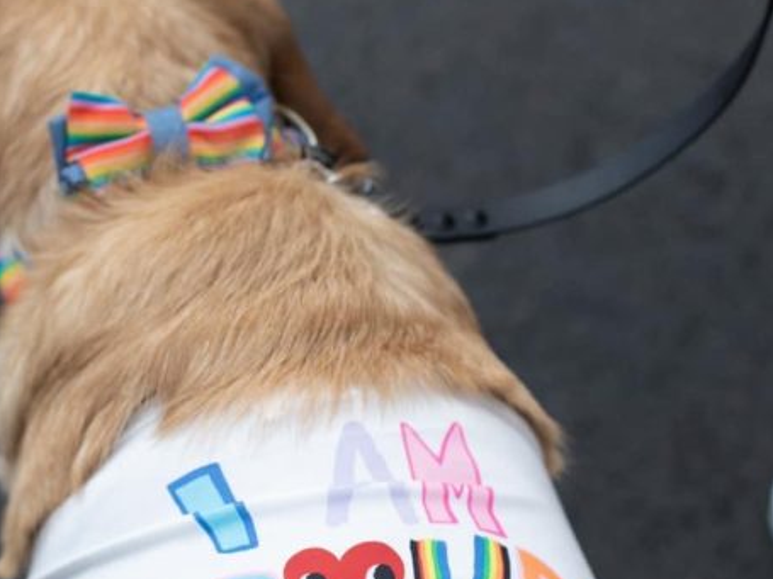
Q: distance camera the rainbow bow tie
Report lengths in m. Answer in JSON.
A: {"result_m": 1.29}
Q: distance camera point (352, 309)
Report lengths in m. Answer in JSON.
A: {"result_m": 1.23}
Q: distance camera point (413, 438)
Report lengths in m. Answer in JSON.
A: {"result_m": 1.17}
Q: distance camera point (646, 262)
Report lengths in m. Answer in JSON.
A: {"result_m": 1.85}
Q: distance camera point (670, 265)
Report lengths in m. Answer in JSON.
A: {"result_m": 1.85}
